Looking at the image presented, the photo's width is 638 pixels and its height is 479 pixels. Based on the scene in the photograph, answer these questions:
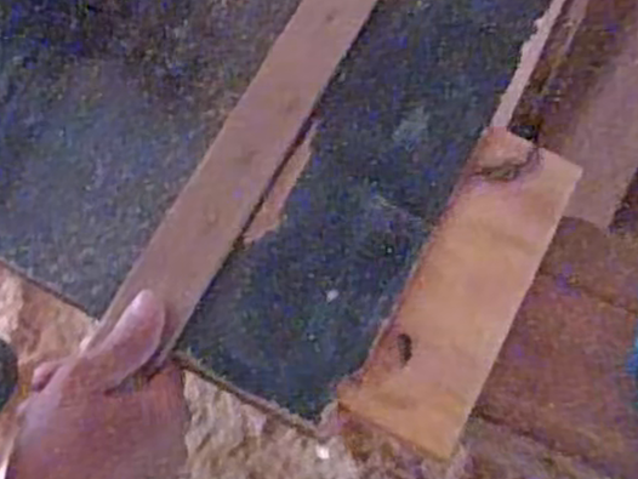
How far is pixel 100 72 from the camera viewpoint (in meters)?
0.553

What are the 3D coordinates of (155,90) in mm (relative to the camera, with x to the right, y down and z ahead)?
(-99, -91, 551)

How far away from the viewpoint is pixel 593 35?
109.3 centimetres

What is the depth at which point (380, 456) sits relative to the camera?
122.0cm

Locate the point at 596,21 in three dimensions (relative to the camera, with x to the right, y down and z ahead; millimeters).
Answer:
(327, -258, 1080)

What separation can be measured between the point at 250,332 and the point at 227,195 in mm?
83

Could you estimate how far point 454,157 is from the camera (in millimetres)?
540

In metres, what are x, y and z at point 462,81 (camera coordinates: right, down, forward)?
(0.087, -0.095, 0.550)

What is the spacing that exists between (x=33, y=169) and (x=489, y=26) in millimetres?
289

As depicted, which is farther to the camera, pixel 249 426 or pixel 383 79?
pixel 249 426

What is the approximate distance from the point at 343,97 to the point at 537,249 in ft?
0.475

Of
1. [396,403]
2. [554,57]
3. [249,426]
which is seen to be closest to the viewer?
[396,403]

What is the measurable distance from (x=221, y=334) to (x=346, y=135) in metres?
0.140

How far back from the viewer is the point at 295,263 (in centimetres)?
51.6

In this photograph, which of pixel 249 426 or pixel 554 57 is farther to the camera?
pixel 249 426

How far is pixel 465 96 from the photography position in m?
0.549

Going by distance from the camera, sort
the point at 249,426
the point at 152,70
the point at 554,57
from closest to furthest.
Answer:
the point at 152,70
the point at 554,57
the point at 249,426

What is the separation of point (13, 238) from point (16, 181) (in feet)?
0.121

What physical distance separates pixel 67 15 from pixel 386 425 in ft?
1.032

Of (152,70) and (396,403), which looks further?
(152,70)

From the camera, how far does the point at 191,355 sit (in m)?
0.493

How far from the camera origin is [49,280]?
50.9 centimetres

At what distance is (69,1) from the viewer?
1.852ft
